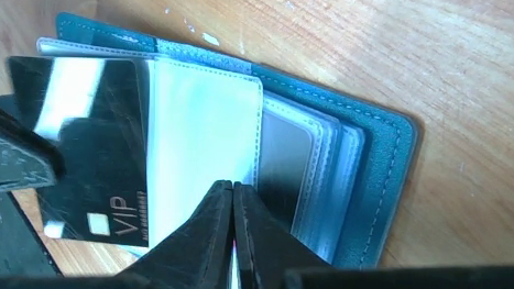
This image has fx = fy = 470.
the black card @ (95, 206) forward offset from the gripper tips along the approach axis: 24 mm
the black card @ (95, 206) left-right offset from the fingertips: 56 mm to the left
